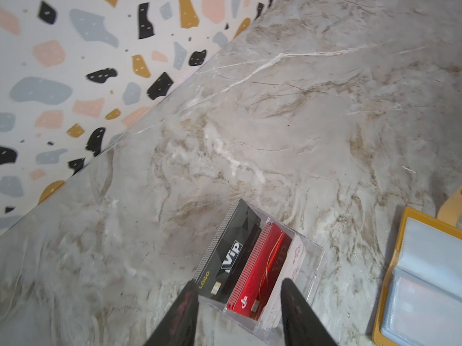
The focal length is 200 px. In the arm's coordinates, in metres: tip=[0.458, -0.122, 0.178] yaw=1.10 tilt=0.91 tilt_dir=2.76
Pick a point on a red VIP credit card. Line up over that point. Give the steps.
Red VIP credit card: pixel (251, 294)
Spot straight below the gripper: (248, 288)
Error right in the picture ≈ 0.001 m
Error up in the picture ≈ -0.005 m
Picture right, in the arm's axes = (cos(yaw), sin(yaw)) = (cos(1.10), sin(1.10)) = (0.454, 0.891)
Picture up, in the arm's axes = (-sin(yaw), cos(yaw)) = (-0.891, 0.454)
Move = error right * picture right + error up * picture up = 0.001 * (0.454, 0.891) + (-0.005) * (-0.891, 0.454) = (0.005, -0.001) m
Goal = tip + move = (0.458, -0.122) + (0.005, -0.001) = (0.463, -0.123) m
Distance to move = sqrt(0.005^2 + (-0.001)^2) = 0.005 m
Lined up to begin with (within 0.02 m)? 0.005 < 0.02, so yes
